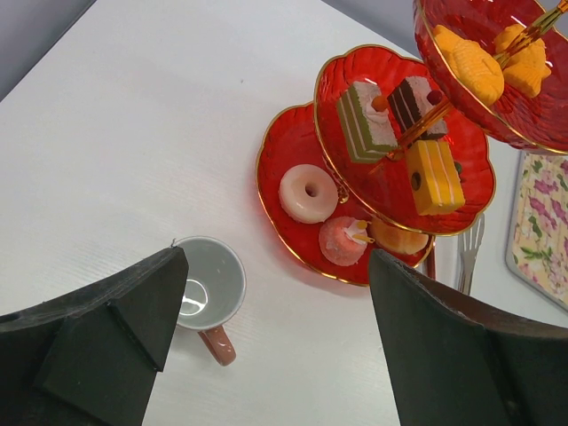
in the photo, which way should the gripper shift sideways to get in line with the pink doughnut located at x=342, y=248?
[1] right
[2] left
Answer:
[1] right
Tell me if the gripper is on the right or left side of the pale doughnut located at x=308, y=190 as shown in the photo.
[1] left
[2] right
Answer:
[1] left
